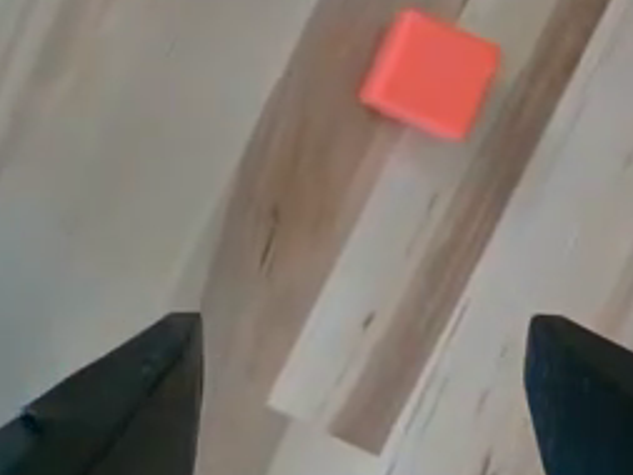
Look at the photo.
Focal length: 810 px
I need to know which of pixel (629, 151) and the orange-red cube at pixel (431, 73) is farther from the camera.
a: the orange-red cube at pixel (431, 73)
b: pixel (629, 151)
b
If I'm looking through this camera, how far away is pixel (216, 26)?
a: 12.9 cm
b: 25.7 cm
b
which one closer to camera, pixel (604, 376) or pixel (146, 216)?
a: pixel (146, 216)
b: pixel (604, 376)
b
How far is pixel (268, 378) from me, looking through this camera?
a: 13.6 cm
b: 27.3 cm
b
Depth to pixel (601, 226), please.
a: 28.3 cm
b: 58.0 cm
a
